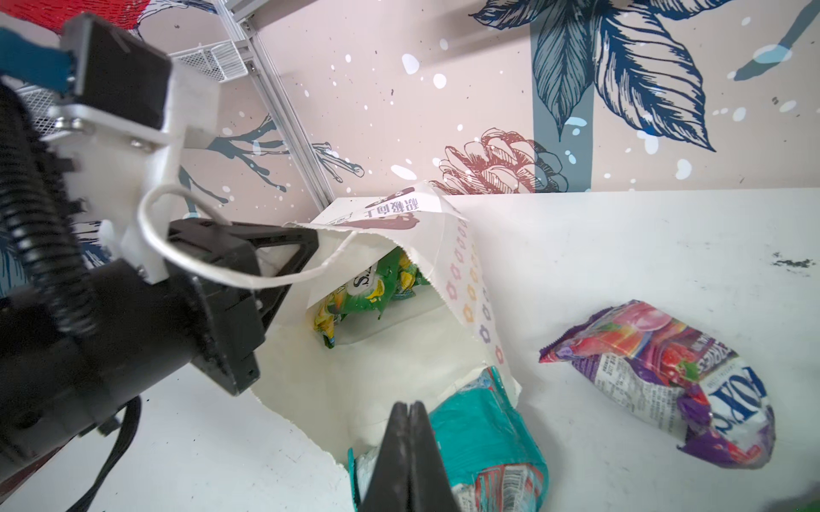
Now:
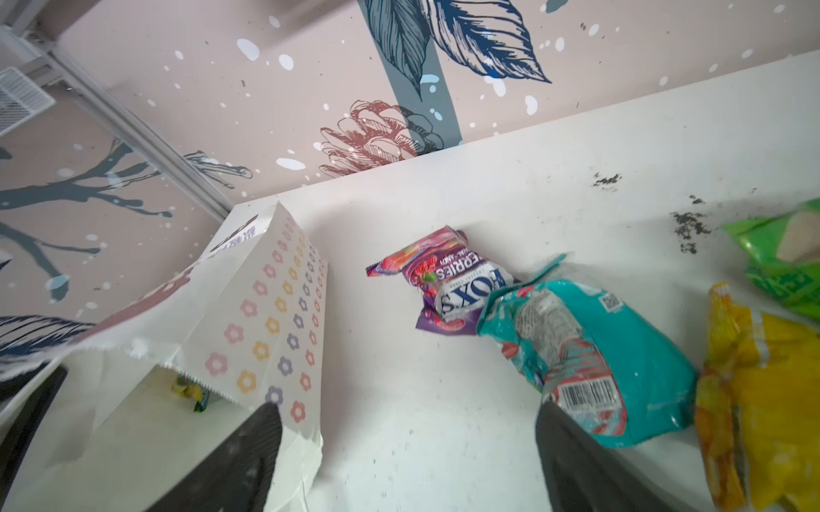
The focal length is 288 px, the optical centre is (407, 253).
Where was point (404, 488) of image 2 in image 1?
out of view
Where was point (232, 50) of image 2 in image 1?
[395, 63]
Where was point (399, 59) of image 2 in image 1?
[552, 98]
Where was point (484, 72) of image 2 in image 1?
[640, 126]
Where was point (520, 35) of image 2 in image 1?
[695, 97]
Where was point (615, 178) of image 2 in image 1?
[806, 263]
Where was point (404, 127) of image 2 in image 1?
[531, 162]
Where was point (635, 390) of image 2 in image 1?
out of view
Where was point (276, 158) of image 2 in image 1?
[392, 164]
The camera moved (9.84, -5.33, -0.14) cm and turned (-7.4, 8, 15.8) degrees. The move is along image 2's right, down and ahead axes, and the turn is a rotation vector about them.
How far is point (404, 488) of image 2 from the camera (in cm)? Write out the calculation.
Match in image 1: out of view, so can't triangulate
Depth ≈ 24.2 cm
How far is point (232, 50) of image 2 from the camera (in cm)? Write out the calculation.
Match in image 1: (395, 63)
Lens distortion: small, but non-square pixels can throw off triangulation
Depth ≈ 46.9 cm
